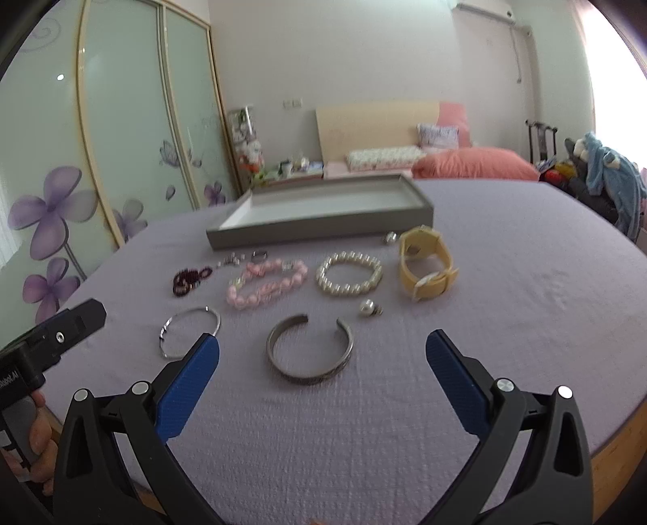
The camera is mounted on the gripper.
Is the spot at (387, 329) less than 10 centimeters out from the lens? No
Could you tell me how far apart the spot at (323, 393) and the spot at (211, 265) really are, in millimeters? 245 millimeters
